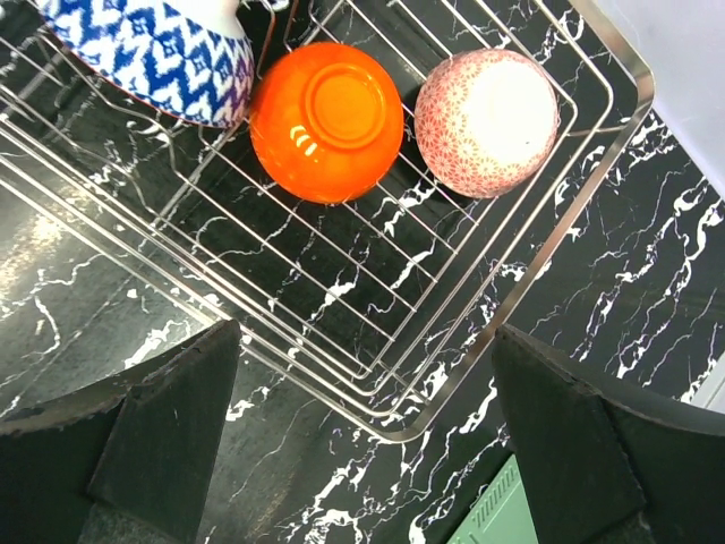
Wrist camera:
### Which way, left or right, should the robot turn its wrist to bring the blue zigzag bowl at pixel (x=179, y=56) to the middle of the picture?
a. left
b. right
a. left

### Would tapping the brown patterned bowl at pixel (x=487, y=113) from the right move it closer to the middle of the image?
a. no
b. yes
b. yes

